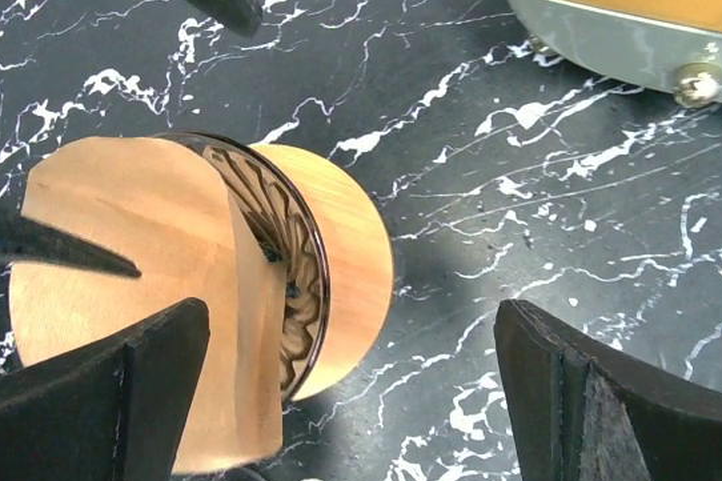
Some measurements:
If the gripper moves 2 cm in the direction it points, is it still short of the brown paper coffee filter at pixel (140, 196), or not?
Yes
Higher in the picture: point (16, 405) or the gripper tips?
The gripper tips
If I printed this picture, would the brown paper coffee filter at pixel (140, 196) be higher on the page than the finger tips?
Yes
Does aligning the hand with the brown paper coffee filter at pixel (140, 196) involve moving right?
No
